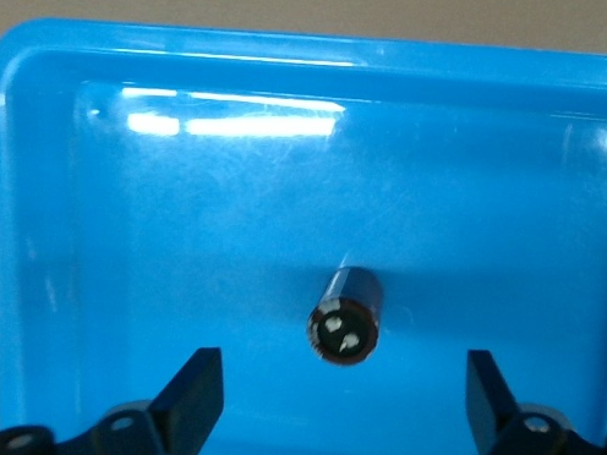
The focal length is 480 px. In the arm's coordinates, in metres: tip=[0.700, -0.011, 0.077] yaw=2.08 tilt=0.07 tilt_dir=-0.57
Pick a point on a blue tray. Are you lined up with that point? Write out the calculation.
Blue tray: at (536, 202)
Where the gripper would land: (353, 343)
Offset right in the image ≈ 0.086 m
Offset up in the image ≈ 0.052 m
Image right, in the arm's axes = (cos(yaw), sin(yaw)) = (cos(2.08), sin(2.08)) = (-0.487, 0.873)
Image up, in the arm's axes = (-sin(yaw), cos(yaw)) = (-0.873, -0.487)
Move = offset right × image right + offset up × image up = 0.086 × (-0.487, 0.873) + 0.052 × (-0.873, -0.487) = (-0.087, 0.050) m
Goal = tip + move = (0.700, -0.011) + (-0.087, 0.050) = (0.613, 0.039) m
Length of the move = √((-0.087)² + 0.050²) = 0.100 m
Lined up (within 0.02 m)? 0.100 ≥ 0.02, so no
